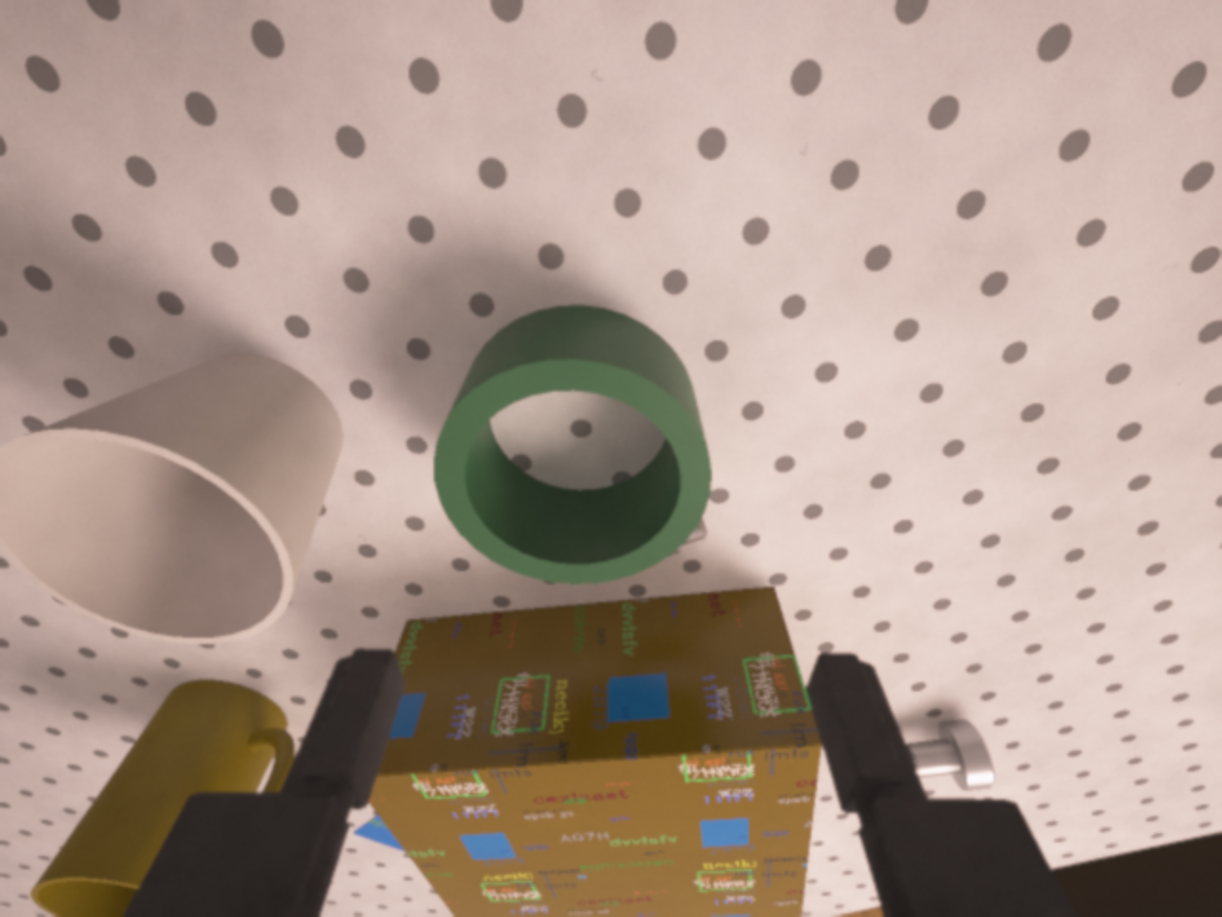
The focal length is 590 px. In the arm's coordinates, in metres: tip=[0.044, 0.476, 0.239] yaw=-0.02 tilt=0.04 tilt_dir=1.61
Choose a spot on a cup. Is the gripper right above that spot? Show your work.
Cup: at (165, 518)
Spot straight below the gripper: (610, 353)
Error right in the image ≈ -0.172 m
Error up in the image ≈ -0.054 m
Image right, in the arm's axes = (cos(yaw), sin(yaw)) = (cos(-0.02), sin(-0.02)) = (1.000, -0.020)
Image up, in the arm's axes = (-sin(yaw), cos(yaw)) = (0.020, 1.000)
Move = error right * image right + error up * image up = -0.172 * (1.000, -0.020) + (-0.054) * (0.020, 1.000) = (-0.173, -0.051) m
Target = tip + move = (0.044, 0.476) + (-0.173, -0.051) = (-0.129, 0.425) m
Length of the move = sqrt((-0.173)^2 + (-0.051)^2) = 0.180 m
Lined up (within 0.02 m)? 0.180 >= 0.02, so no
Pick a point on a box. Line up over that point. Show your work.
Box: at (606, 759)
Spot straight below the gripper: (610, 353)
Error right in the image ≈ 0.001 m
Error up in the image ≈ -0.140 m
Image right, in the arm's axes = (cos(yaw), sin(yaw)) = (cos(-0.02), sin(-0.02)) = (1.000, -0.020)
Image up, in the arm's axes = (-sin(yaw), cos(yaw)) = (0.020, 1.000)
Move = error right * image right + error up * image up = 0.001 * (1.000, -0.020) + (-0.140) * (0.020, 1.000) = (-0.002, -0.140) m
Target = tip + move = (0.044, 0.476) + (-0.002, -0.140) = (0.042, 0.336) m
Length of the move = sqrt((-0.002)^2 + (-0.140)^2) = 0.140 m
Lined up before moving (within 0.02 m)? 0.140 >= 0.02, so no
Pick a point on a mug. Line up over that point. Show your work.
Mug: at (155, 786)
Spot straight below the gripper: (610, 353)
Error right in the image ≈ -0.229 m
Error up in the image ≈ -0.214 m
Image right, in the arm's axes = (cos(yaw), sin(yaw)) = (cos(-0.02), sin(-0.02)) = (1.000, -0.020)
Image up, in the arm's axes = (-sin(yaw), cos(yaw)) = (0.020, 1.000)
Move = error right * image right + error up * image up = -0.229 * (1.000, -0.020) + (-0.214) * (0.020, 1.000) = (-0.233, -0.209) m
Target = tip + move = (0.044, 0.476) + (-0.233, -0.209) = (-0.189, 0.267) m
Length of the move = sqrt((-0.233)^2 + (-0.209)^2) = 0.313 m
Lined up before moving (within 0.02 m)? 0.313 >= 0.02, so no
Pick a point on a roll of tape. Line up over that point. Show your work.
Roll of tape: at (560, 516)
Spot straight below the gripper: (610, 353)
Error right in the image ≈ -0.020 m
Error up in the image ≈ -0.066 m
Image right, in the arm's axes = (cos(yaw), sin(yaw)) = (cos(-0.02), sin(-0.02)) = (1.000, -0.020)
Image up, in the arm's axes = (-sin(yaw), cos(yaw)) = (0.020, 1.000)
Move = error right * image right + error up * image up = -0.020 * (1.000, -0.020) + (-0.066) * (0.020, 1.000) = (-0.021, -0.066) m
Target = tip + move = (0.044, 0.476) + (-0.021, -0.066) = (0.023, 0.410) m
Length of the move = sqrt((-0.021)^2 + (-0.066)^2) = 0.069 m
Lined up before moving (within 0.02 m)? 0.069 >= 0.02, so no
